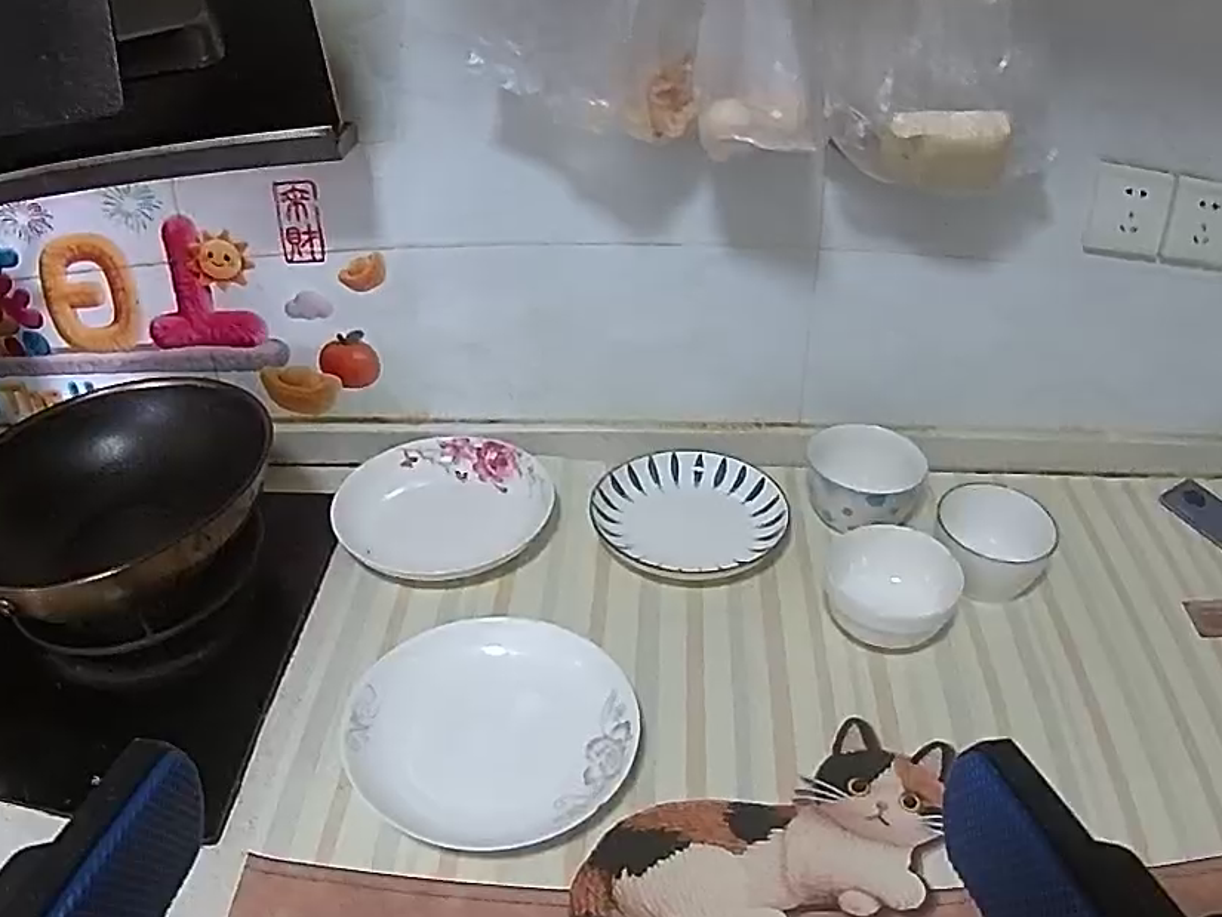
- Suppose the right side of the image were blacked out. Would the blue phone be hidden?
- yes
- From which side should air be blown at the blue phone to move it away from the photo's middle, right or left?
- left
